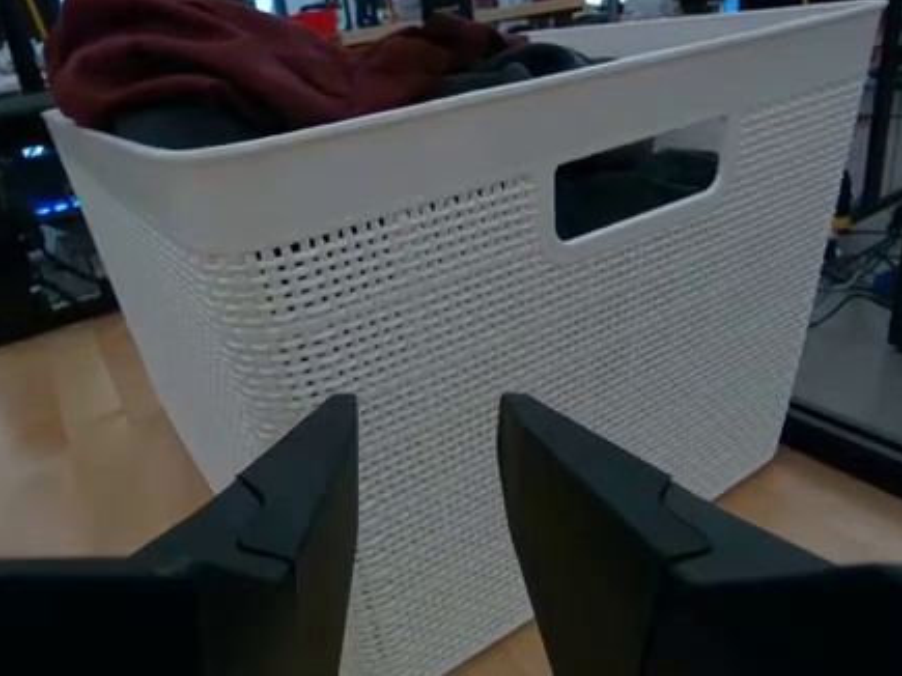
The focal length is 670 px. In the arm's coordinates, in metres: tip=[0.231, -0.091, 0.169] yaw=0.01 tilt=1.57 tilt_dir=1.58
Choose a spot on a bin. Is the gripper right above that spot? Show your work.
Bin: pixel (525, 347)
Where the gripper would land: below the image
Offset right in the image ~ 0.038 m
Offset up in the image ~ 0.109 m
Image right, in the arm's axes = (cos(yaw), sin(yaw)) = (cos(0.01), sin(0.01)) = (1.000, 0.010)
Image up, in the arm's axes = (-sin(yaw), cos(yaw)) = (-0.010, 1.000)
Move = offset right * image right + offset up * image up = 0.038 * (1.000, 0.010) + 0.109 * (-0.010, 1.000) = (0.037, 0.109) m
Target = tip + move = (0.231, -0.091) + (0.037, 0.109) = (0.268, 0.018) m
Distance to move = sqrt(0.037**2 + 0.109**2) = 0.115 m
Lined up (within 0.02 m)? 0.115 >= 0.02, so no
